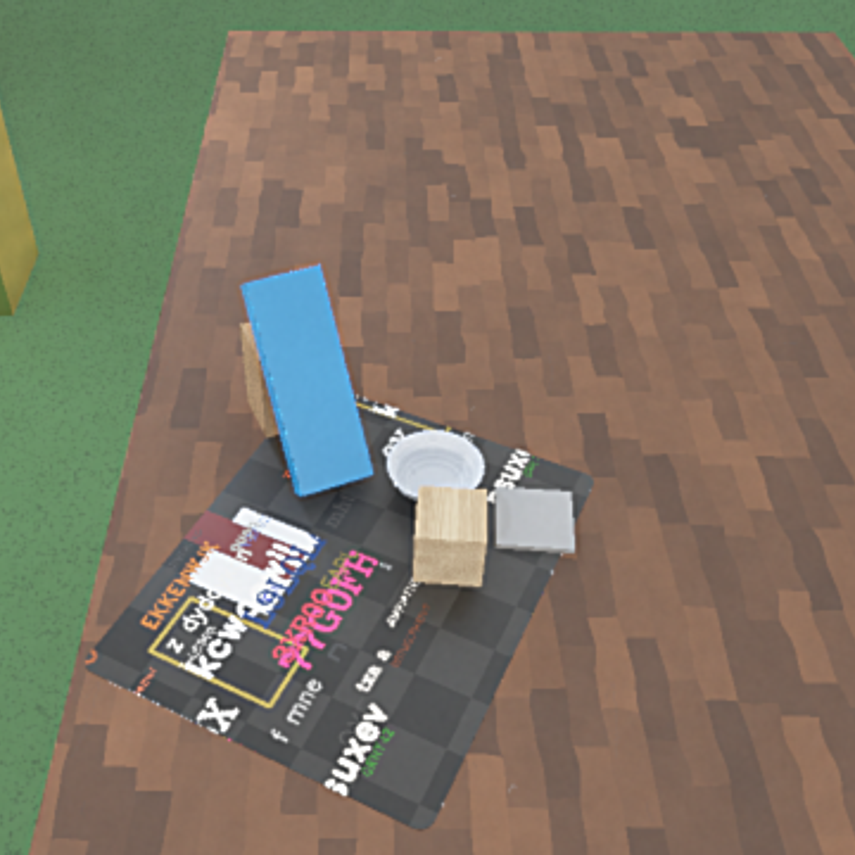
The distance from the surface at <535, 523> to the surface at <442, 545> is 107 mm.
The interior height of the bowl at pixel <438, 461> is 24 mm.
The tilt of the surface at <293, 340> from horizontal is 51°.
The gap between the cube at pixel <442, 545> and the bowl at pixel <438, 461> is 9 mm.
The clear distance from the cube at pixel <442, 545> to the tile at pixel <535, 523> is 11 mm.
